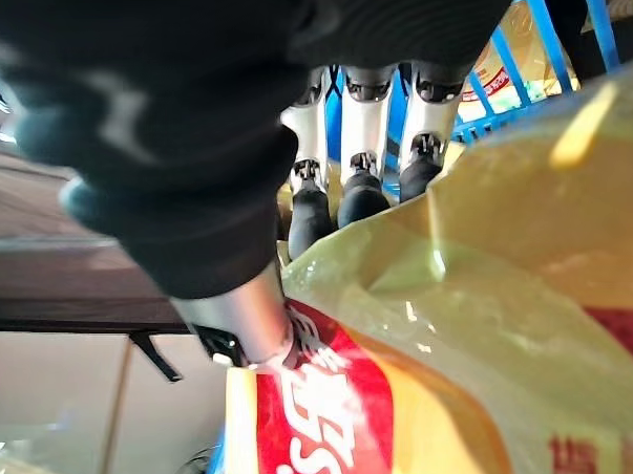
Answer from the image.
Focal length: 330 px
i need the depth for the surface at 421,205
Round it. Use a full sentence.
The distance from the camera to the surface at 421,205 is 5 inches.

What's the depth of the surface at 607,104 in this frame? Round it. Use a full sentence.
The picture puts the surface at 607,104 at a depth of 5 inches.

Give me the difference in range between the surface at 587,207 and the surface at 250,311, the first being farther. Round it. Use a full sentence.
Seen from the camera, the surface at 587,207 lies further off than the surface at 250,311 by about 1 inch.

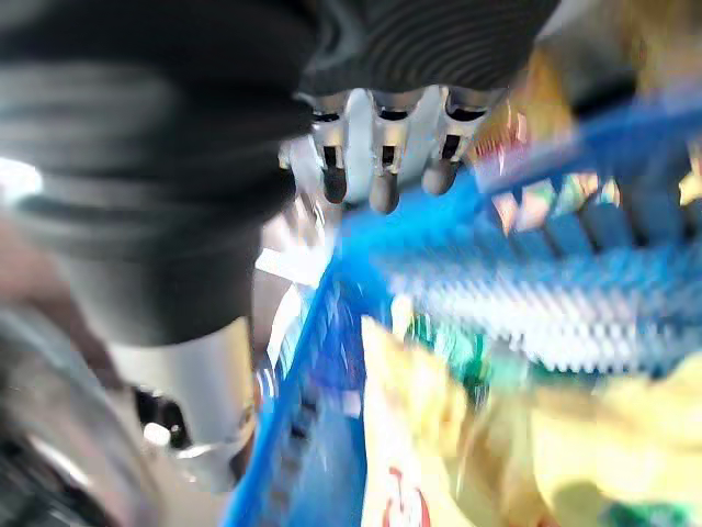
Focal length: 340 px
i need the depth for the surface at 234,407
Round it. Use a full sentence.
The distance from the camera to the surface at 234,407 is 4 inches.

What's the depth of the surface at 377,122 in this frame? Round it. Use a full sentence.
The picture puts the surface at 377,122 at a depth of 5 inches.

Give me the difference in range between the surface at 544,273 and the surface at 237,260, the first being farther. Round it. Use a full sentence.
Seen from the camera, the surface at 544,273 lies further off than the surface at 237,260 by about 5 inches.

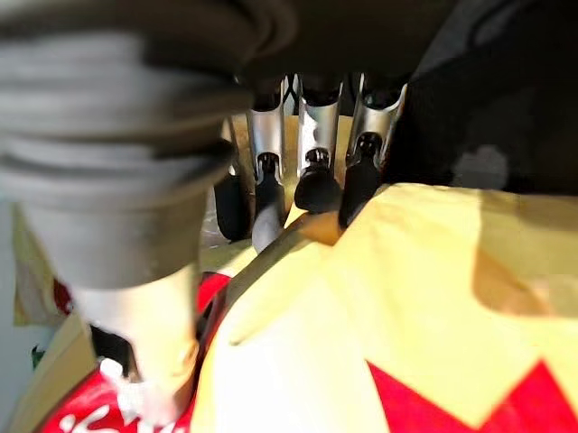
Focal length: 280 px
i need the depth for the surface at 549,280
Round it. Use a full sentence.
The distance from the camera to the surface at 549,280 is 3 inches.

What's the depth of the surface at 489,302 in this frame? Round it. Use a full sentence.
The picture puts the surface at 489,302 at a depth of 3 inches.

